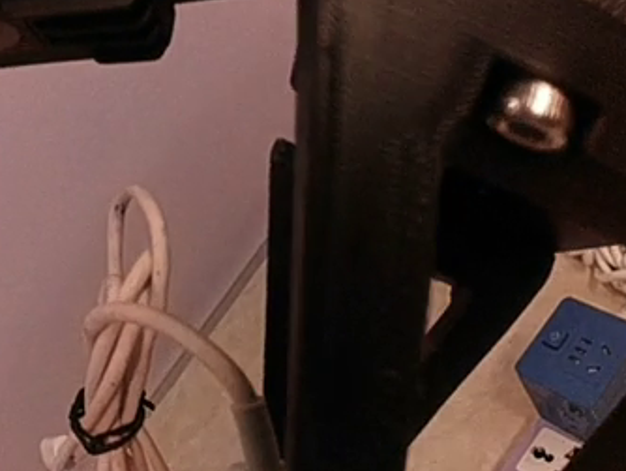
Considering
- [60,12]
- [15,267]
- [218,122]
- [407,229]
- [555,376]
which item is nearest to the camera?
[407,229]

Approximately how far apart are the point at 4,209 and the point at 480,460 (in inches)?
17.92

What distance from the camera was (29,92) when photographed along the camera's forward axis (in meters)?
0.56

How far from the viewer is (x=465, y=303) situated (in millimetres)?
117

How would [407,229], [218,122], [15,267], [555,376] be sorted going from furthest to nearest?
1. [218,122]
2. [15,267]
3. [555,376]
4. [407,229]

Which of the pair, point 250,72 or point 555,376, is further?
point 250,72

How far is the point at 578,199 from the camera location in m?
0.05

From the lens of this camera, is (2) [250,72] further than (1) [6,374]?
Yes

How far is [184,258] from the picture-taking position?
2.304 feet

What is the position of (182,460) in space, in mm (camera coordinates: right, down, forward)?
(-119, 209, 582)

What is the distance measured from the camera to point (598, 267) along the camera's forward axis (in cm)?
47.8

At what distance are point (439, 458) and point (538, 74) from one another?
455 millimetres

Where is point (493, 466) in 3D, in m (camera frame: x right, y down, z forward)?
(0.127, 0.158, 0.430)

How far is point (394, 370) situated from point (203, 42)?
685 millimetres

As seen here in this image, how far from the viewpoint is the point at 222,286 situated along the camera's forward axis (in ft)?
2.44

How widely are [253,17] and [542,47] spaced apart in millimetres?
731

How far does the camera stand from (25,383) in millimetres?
587

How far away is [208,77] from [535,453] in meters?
0.50

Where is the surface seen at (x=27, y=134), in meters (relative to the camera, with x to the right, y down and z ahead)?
(-0.261, -0.095, 0.565)

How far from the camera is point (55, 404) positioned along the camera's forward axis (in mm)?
612

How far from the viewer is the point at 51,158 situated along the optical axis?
0.58 meters

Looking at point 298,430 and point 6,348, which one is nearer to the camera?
point 298,430

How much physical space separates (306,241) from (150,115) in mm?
639
